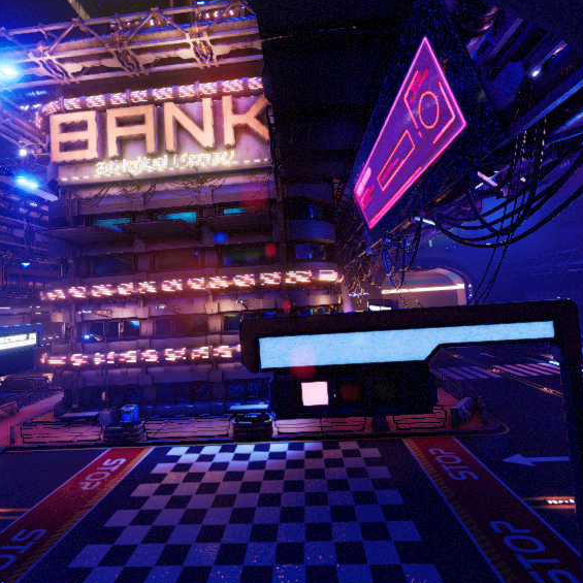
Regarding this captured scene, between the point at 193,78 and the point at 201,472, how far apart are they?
28.5 meters

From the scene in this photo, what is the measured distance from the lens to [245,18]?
1919 cm

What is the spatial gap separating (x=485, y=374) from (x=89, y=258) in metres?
34.4

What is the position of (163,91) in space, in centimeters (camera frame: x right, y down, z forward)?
(-908, -1416, 2257)

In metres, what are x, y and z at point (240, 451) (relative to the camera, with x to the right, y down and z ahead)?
(-2.69, 8.35, 17.46)

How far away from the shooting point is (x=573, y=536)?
10631mm

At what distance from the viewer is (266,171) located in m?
22.7

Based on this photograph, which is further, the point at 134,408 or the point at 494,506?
the point at 134,408

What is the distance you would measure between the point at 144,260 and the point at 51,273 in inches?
952

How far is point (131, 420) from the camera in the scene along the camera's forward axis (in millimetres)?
21616

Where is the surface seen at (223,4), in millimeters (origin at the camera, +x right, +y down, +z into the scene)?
(-4159, -17386, 19330)

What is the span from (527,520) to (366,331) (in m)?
11.2

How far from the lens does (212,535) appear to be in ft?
37.1

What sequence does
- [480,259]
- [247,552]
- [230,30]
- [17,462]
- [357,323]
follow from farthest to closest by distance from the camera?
1. [480,259]
2. [230,30]
3. [17,462]
4. [247,552]
5. [357,323]

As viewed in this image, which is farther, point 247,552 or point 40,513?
point 40,513

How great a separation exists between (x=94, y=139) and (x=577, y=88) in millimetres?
25398

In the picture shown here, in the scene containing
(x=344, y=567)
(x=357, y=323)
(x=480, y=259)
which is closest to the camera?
(x=357, y=323)

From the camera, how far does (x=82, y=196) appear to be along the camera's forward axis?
23232mm

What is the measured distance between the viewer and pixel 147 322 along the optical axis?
23555mm

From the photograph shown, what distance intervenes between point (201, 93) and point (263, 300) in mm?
15270

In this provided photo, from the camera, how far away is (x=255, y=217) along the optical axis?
19769mm

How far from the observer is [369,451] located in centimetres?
1675

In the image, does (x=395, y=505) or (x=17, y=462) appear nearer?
(x=395, y=505)
